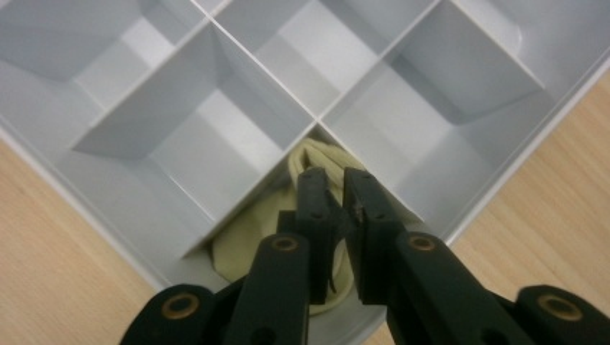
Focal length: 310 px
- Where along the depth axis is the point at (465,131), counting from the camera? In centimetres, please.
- The camera is separated from the point at (465,131) by 18 cm.
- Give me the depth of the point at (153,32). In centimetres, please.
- The point at (153,32) lies at roughly 18 cm from the camera.
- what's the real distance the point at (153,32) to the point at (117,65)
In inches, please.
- The point at (153,32) and the point at (117,65) sit about 1 in from each other.
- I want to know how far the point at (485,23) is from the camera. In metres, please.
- Along the camera's viewing axis, the point at (485,23) is 0.19 m out.
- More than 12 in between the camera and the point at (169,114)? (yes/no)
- no
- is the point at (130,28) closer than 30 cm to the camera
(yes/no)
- yes
